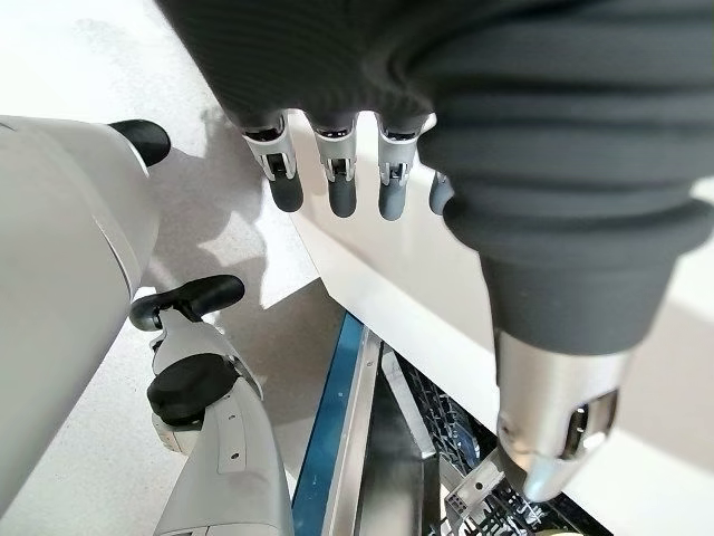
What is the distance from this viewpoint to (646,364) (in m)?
0.153

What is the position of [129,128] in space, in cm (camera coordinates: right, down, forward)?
(-31.3, -21.2, 46.3)

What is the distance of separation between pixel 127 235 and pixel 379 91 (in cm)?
15.5

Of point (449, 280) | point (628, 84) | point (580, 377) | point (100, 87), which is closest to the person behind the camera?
point (628, 84)

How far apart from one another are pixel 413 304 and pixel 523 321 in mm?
283

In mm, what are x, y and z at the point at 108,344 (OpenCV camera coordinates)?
(-116, 25, 157)

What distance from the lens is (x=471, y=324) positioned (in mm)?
273

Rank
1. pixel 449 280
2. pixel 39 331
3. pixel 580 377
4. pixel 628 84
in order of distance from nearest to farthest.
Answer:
1. pixel 628 84
2. pixel 580 377
3. pixel 39 331
4. pixel 449 280

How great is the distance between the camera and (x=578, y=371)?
0.060 meters

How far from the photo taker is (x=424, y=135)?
0.190 ft

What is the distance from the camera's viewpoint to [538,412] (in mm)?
69

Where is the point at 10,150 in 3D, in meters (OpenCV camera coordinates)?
(-0.135, -0.053, 0.130)

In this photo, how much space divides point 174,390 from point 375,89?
1.035 ft

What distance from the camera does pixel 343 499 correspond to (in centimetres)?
35.8

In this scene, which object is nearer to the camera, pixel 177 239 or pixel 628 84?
pixel 628 84

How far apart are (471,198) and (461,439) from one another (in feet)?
1.977

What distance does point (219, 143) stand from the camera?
1.855 feet

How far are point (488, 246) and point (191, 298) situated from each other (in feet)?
2.032

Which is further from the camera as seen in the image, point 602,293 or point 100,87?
point 100,87

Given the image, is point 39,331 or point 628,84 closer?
point 628,84

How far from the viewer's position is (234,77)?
0.248 ft

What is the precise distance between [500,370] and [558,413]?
13 millimetres

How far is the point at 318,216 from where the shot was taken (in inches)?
18.69
